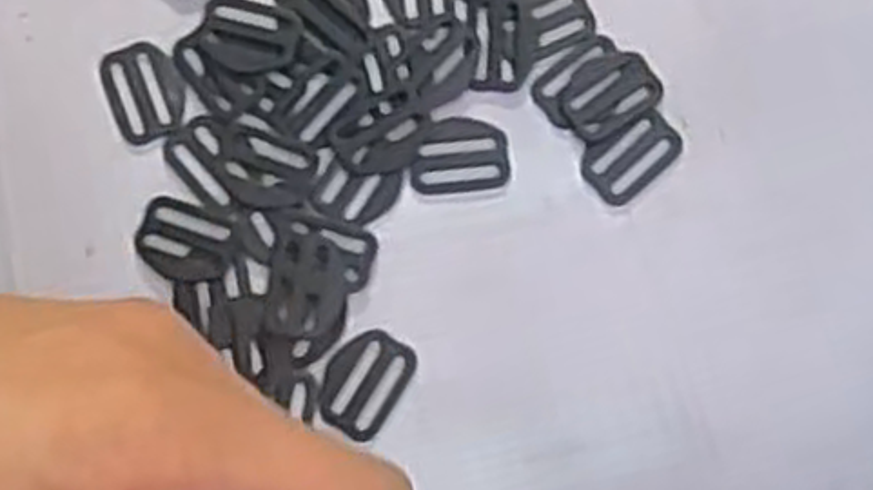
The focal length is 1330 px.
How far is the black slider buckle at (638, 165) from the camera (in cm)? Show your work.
Edges: (591, 188), (668, 122)
Physical span ≈ 3.3 cm
Span in pixels = √((668 - 591)² + (188 - 122)²) = 101 px
Depth = focal length · physical span / span in pixels = 1330 · 3.3 / 101 = 43.5 cm
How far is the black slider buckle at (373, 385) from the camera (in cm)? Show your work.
Edges: (391, 335), (334, 428)
Physical span ≈ 3.4 cm
Span in pixels = √((391 - 334)² + (428 - 335)²) = 109 px
Depth = focal length · physical span / span in pixels = 1330 · 3.4 / 109 = 41.5 cm
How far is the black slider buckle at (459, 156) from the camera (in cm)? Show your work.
Edges: (408, 169), (511, 168)
Physical span ≈ 3.3 cm
Span in pixels = √((511 - 408)² + (169 - 168)²) = 103 px
Depth = focal length · physical span / span in pixels = 1330 · 3.3 / 103 = 42.6 cm
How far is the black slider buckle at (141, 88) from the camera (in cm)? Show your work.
Edges: (126, 46), (162, 138)
Physical span ≈ 3.2 cm
Span in pixels = √((162 - 126)² + (138 - 46)²) = 99 px
Depth = focal length · physical span / span in pixels = 1330 · 3.2 / 99 = 43.0 cm
